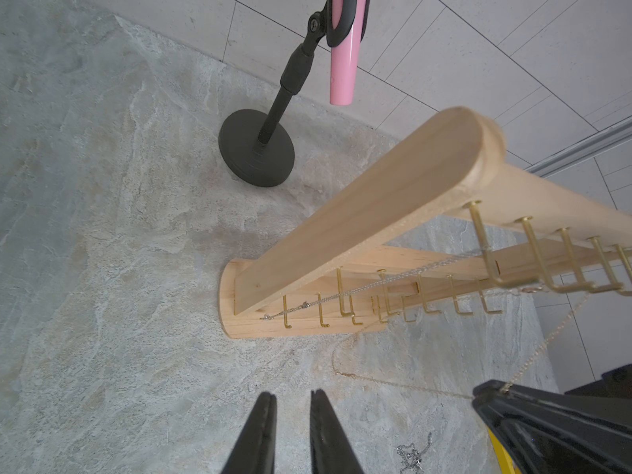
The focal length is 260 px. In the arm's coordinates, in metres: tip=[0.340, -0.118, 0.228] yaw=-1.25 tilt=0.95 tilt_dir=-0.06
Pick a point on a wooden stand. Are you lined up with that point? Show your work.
Wooden stand: at (445, 172)
Spot straight below the gripper: (199, 377)
Gap right in the picture: about 0.024 m
Gap up in the picture: about 0.062 m
Picture right, in the arm's axes = (cos(yaw), sin(yaw)) = (cos(-1.25), sin(-1.25)) = (0.315, -0.949)
Picture up, in the arm's axes = (-sin(yaw), cos(yaw)) = (0.949, 0.315)
Move = gap right * picture right + gap up * picture up = 0.024 * (0.315, -0.949) + 0.062 * (0.949, 0.315) = (0.066, -0.003) m
New position = tip + move = (0.340, -0.118) + (0.066, -0.003) = (0.406, -0.121) m
Length of the move = sqrt(0.066^2 + (-0.003)^2) = 0.066 m
Lined up (within 0.02 m)? 0.066 >= 0.02, so no
